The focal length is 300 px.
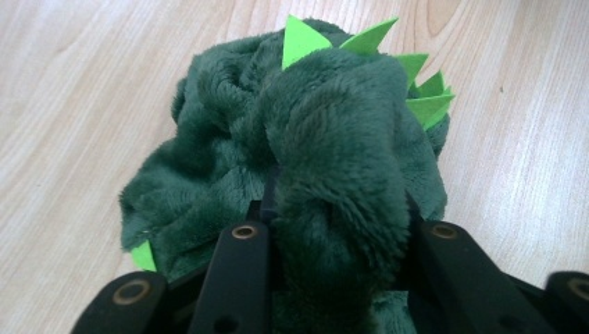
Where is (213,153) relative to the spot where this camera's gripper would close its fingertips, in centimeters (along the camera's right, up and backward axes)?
(-4.4, 1.3, -1.2)

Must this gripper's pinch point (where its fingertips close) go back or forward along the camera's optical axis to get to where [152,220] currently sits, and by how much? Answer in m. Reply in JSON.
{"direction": "forward", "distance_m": 0.026}

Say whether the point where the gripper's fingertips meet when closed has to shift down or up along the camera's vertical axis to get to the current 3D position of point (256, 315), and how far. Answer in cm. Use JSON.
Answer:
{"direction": "down", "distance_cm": 1.7}

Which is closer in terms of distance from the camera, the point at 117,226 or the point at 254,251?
the point at 254,251

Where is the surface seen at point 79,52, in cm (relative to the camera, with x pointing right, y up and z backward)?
(-14.2, 7.6, -19.8)

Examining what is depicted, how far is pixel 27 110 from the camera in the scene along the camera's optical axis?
193 millimetres

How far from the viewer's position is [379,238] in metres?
0.069

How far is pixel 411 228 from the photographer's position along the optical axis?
0.077 metres

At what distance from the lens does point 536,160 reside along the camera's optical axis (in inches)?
7.03

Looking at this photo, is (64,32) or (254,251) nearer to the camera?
(254,251)

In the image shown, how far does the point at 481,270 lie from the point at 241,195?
75 mm

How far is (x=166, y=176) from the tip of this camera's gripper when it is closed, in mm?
72

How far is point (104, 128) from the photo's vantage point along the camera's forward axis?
0.190m

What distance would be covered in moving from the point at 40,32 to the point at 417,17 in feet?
0.821

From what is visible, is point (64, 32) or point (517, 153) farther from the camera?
point (64, 32)

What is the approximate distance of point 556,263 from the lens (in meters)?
0.170

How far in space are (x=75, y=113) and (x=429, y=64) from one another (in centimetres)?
22.8

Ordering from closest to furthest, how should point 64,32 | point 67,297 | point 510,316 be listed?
point 510,316
point 67,297
point 64,32

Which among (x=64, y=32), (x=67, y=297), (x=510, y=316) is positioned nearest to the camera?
(x=510, y=316)

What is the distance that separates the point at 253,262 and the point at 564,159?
0.206m

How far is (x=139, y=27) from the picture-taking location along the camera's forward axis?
0.200m

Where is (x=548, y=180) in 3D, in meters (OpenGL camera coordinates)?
(0.150, -0.008, -0.177)

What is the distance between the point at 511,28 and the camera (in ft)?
0.628

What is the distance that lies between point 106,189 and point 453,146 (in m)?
0.214

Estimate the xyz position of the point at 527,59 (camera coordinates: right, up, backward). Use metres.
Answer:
(0.146, 0.068, -0.188)

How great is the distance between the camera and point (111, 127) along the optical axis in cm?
19.0

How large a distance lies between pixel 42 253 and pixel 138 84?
0.387ft
